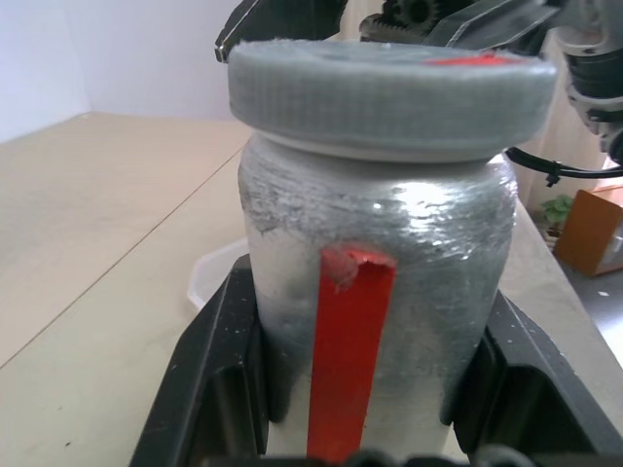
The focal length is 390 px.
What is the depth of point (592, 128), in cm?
28.6
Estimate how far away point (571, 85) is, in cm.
27.0
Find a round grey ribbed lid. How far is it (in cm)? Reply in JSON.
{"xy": [407, 99], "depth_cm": 5.1}
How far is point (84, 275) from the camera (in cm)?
28.7
